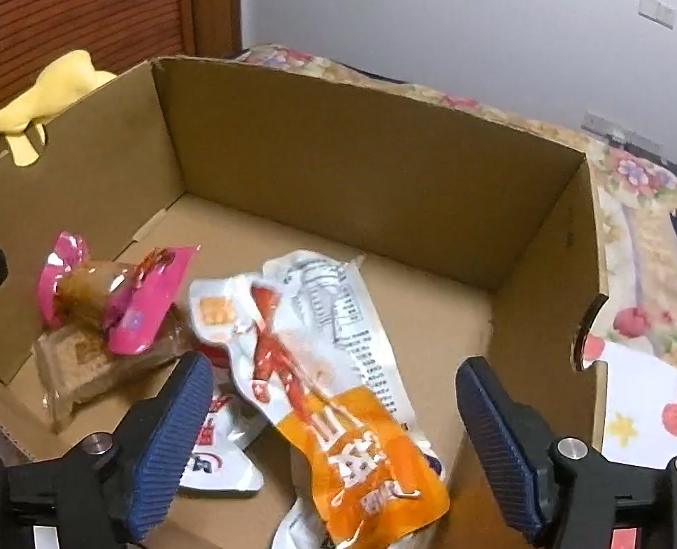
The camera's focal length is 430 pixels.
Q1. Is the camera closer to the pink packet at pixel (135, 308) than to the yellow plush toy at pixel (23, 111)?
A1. yes

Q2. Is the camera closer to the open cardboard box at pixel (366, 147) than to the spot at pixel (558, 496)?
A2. no

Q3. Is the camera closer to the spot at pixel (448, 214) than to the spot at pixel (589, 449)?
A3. no

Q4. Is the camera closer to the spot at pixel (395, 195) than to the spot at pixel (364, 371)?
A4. no

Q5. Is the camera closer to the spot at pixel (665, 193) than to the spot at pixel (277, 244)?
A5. no

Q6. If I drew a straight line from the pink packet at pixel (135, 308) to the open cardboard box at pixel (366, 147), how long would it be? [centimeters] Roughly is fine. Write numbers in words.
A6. sixteen centimetres

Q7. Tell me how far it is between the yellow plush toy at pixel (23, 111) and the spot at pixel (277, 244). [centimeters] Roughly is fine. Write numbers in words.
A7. fifty-four centimetres

